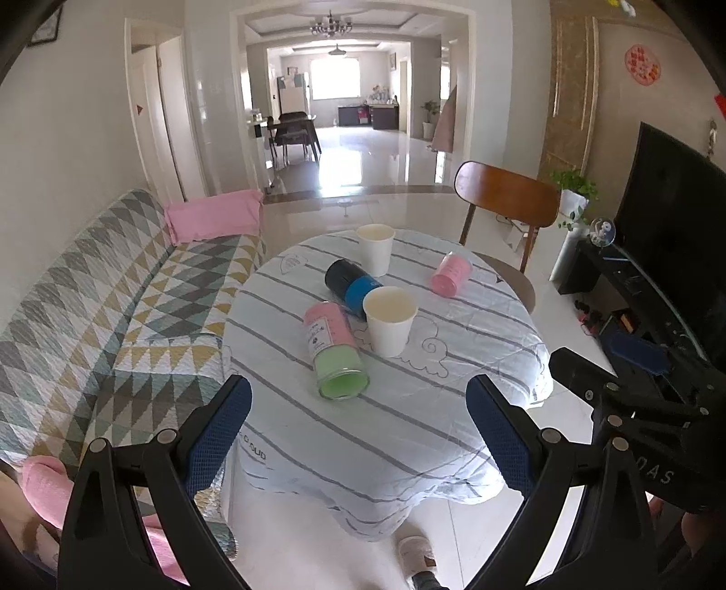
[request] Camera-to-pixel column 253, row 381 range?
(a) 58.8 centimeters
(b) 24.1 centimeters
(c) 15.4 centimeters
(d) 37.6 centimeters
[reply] d
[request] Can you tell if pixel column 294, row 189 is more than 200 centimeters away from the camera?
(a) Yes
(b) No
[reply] a
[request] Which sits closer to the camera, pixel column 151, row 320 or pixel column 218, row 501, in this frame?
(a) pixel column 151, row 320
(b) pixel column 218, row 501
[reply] b
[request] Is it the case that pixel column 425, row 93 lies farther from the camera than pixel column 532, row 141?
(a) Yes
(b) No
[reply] a
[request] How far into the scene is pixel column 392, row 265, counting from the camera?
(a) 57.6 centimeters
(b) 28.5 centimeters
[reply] a
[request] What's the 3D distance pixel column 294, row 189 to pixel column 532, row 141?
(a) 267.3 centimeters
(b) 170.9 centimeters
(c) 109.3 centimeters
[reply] a
